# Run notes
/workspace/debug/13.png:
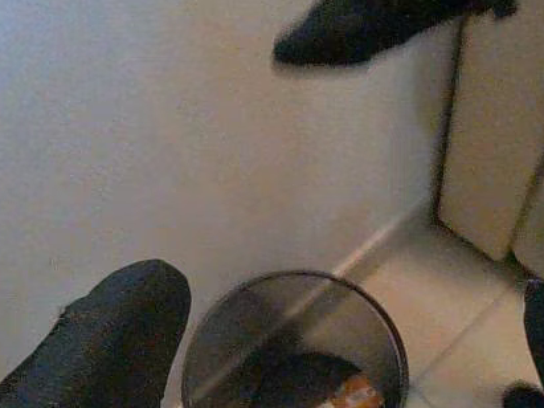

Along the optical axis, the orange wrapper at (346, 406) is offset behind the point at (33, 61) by 37.9 cm.
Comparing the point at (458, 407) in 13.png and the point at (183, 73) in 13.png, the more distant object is the point at (458, 407) in 13.png.
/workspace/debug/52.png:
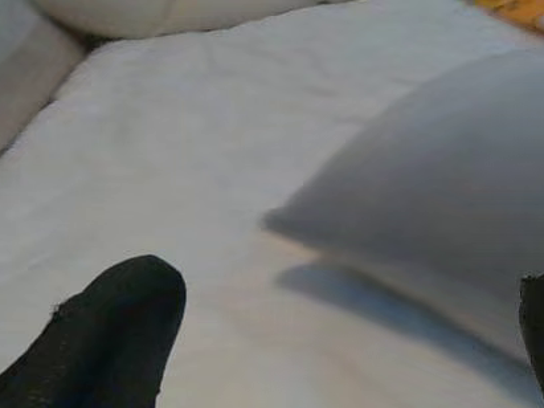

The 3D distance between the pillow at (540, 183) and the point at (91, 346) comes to 23.2 cm.
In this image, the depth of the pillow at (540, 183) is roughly 24.7 cm.
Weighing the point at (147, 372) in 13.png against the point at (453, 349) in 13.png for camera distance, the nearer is the point at (147, 372) in 13.png.
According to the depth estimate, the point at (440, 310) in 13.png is 87.4 cm from the camera.
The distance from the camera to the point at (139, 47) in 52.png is 100.9 cm.
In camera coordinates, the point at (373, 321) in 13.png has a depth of 68.3 cm.
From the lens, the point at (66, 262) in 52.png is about 48.6 cm away.
